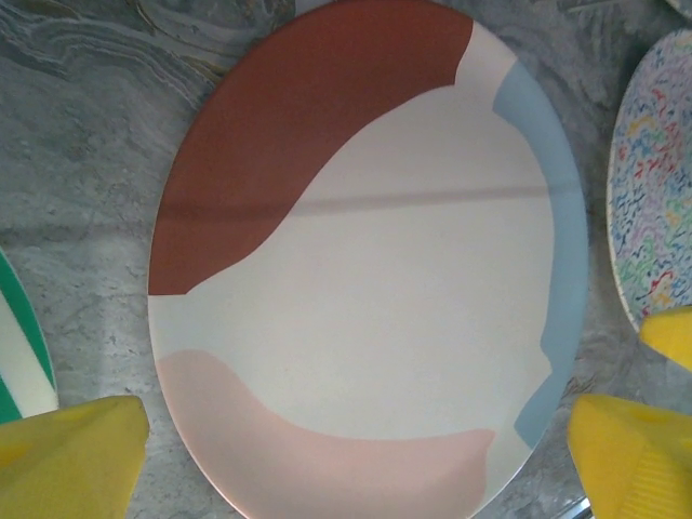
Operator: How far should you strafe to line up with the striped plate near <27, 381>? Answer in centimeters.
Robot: left 9.5 cm
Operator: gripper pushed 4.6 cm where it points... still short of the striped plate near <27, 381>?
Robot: nope
